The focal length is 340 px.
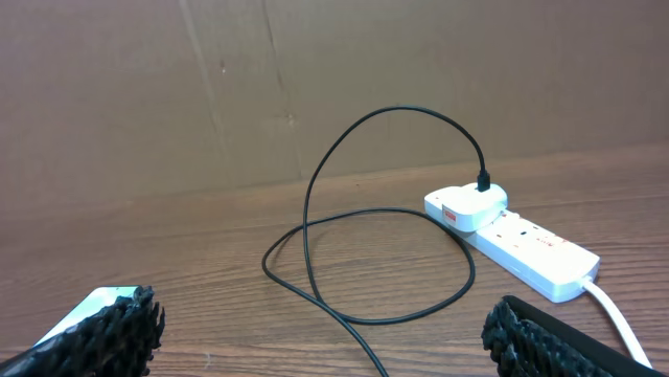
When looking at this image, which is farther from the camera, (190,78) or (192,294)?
(190,78)

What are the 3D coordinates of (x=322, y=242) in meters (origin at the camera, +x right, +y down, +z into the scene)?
(-0.012, 0.074, 0.456)

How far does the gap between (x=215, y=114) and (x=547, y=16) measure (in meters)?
0.564

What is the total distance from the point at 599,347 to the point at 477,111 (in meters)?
0.558

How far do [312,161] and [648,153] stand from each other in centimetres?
53.5

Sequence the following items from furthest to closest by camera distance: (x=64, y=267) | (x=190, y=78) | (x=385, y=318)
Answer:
(x=190, y=78), (x=64, y=267), (x=385, y=318)

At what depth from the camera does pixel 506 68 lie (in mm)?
532

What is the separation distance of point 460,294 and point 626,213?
0.243 metres

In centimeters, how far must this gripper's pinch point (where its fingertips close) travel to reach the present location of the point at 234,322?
29.7

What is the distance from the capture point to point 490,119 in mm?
568

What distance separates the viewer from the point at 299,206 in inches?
22.08

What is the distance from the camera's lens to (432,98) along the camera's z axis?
1.861ft

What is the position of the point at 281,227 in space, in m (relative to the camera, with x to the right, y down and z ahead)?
(-0.074, 0.061, 0.510)

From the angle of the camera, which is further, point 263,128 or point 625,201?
point 263,128

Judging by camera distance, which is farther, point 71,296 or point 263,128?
point 263,128

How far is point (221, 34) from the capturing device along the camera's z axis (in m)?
0.573

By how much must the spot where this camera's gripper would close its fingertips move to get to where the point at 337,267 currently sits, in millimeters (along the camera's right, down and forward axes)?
(7, 61, 308)

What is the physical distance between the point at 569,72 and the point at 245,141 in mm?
556

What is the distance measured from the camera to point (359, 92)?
581mm

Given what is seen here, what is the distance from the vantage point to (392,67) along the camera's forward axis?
0.556 metres

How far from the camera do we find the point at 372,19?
53.0cm

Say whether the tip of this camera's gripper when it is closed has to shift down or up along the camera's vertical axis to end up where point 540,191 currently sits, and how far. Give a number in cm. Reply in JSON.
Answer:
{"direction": "up", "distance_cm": 2.9}

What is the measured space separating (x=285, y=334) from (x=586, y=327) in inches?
10.26

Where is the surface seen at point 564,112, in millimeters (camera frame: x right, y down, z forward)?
(380, -121, 547)

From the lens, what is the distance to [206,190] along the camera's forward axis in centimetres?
70.4

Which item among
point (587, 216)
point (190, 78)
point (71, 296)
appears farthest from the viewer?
point (190, 78)

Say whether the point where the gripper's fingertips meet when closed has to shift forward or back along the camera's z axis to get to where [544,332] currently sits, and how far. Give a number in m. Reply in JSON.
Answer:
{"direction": "back", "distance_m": 0.020}
